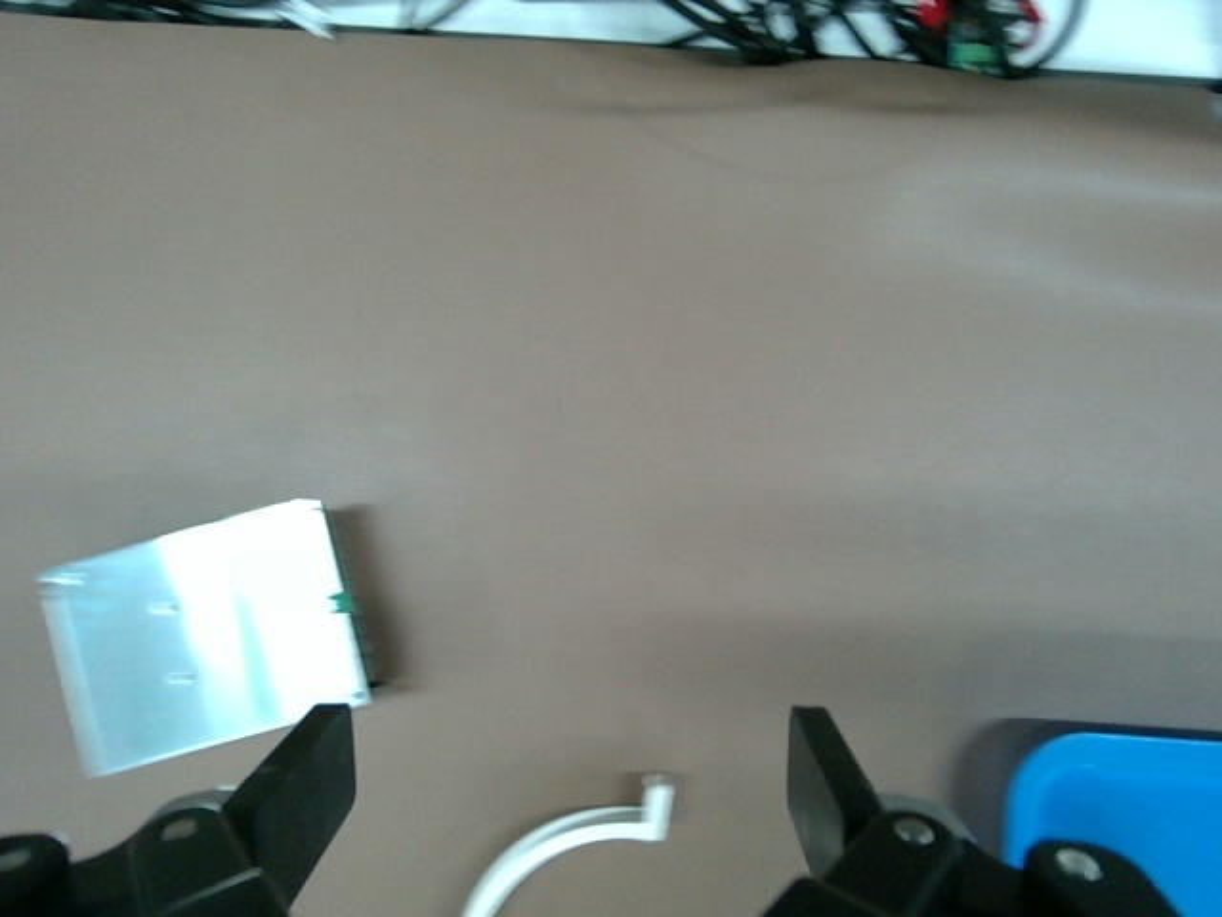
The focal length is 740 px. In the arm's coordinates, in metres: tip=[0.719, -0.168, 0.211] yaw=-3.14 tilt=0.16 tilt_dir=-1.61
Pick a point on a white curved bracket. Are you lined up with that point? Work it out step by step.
White curved bracket: pixel (621, 822)
Going straight down, the gripper lands at: (595, 620)
Gap right in the image ≈ 0.012 m
Gap up in the image ≈ -0.094 m
Image right, in the arm's axes = (cos(yaw), sin(yaw)) = (cos(-3.14), sin(-3.14)) = (-1.000, -0.002)
Image up, in the arm's axes = (-sin(yaw), cos(yaw)) = (0.002, -1.000)
Move = gap right · image right + gap up · image up = 0.012 · (-1.000, -0.002) + (-0.094) · (0.002, -1.000) = (-0.012, 0.094) m
New position = tip + move = (0.719, -0.168) + (-0.012, 0.094) = (0.707, -0.074) m
Distance to move = √((-0.012)² + 0.094²) = 0.095 m
Lined up (within 0.02 m)? 0.095 ≥ 0.02, so no
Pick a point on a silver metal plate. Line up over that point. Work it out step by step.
Silver metal plate: pixel (197, 639)
Going straight down, the gripper lands at: (595, 620)
Gap right in the image ≈ -0.184 m
Gap up in the image ≈ -0.003 m
Image right, in the arm's axes = (cos(yaw), sin(yaw)) = (cos(-3.14), sin(-3.14)) = (-1.000, -0.002)
Image up, in the arm's axes = (-sin(yaw), cos(yaw)) = (0.002, -1.000)
Move = gap right · image right + gap up · image up = -0.184 · (-1.000, -0.002) + (-0.003) · (0.002, -1.000) = (0.184, 0.003) m
New position = tip + move = (0.719, -0.168) + (0.184, 0.003) = (0.903, -0.165) m
Distance to move = √(0.184² + 0.003²) = 0.184 m
Lined up to begin with (within 0.02 m)? 0.184 ≥ 0.02, so no
